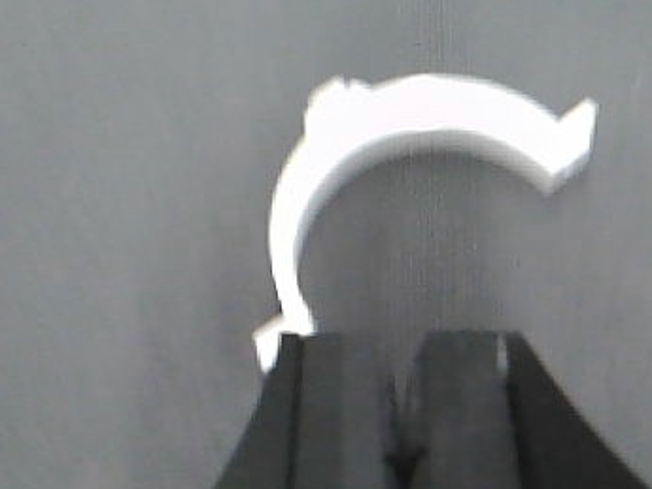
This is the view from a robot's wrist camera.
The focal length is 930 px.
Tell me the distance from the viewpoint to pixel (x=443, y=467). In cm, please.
Somewhere near 9.0 cm.
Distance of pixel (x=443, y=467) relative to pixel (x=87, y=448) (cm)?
I get 27.5 cm.
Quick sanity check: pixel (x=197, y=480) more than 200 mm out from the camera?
Yes.
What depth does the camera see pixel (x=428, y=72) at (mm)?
The depth is 379 mm.
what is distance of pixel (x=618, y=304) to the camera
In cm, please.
Approximately 34.0 cm.
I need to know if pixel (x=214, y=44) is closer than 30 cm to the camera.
No.
